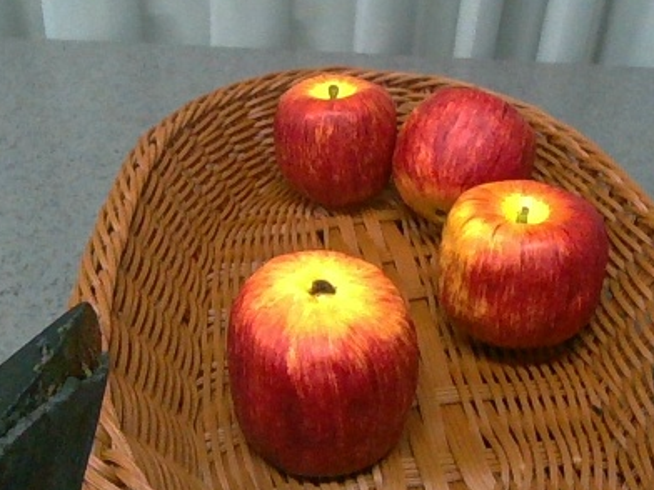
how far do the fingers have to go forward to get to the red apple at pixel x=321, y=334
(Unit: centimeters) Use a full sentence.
The forward distance from the fingertips along the gripper's axis to the red apple at pixel x=321, y=334 is 8.0 centimeters.
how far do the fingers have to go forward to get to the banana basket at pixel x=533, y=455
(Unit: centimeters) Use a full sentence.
The forward distance from the fingertips along the gripper's axis to the banana basket at pixel x=533, y=455 is 8.2 centimeters.
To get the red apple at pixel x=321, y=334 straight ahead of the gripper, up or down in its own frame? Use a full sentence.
To aim directly at the red apple at pixel x=321, y=334, the end effector must shift, in its own frame, down.
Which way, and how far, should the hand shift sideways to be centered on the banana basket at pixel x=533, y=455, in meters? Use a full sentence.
The lateral move that lines the hand up with the banana basket at pixel x=533, y=455 is 0.074 meters right.
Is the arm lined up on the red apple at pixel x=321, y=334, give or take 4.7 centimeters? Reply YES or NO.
NO
